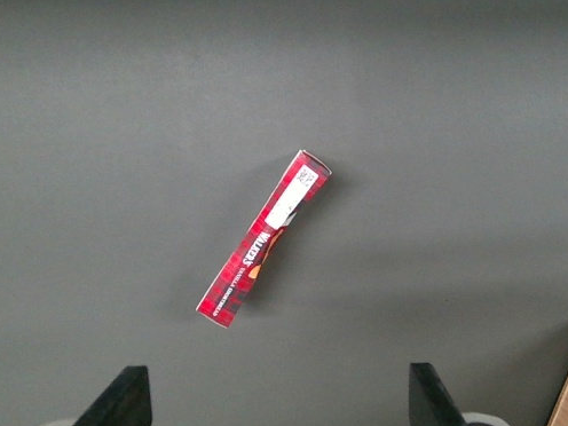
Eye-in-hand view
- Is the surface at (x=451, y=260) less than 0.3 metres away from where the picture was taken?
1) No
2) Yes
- 1
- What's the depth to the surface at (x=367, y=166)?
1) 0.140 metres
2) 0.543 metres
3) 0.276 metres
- 2
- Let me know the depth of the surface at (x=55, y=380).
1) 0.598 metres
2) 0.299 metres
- 1
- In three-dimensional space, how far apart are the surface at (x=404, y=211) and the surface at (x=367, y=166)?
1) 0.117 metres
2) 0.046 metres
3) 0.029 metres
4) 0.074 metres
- 4
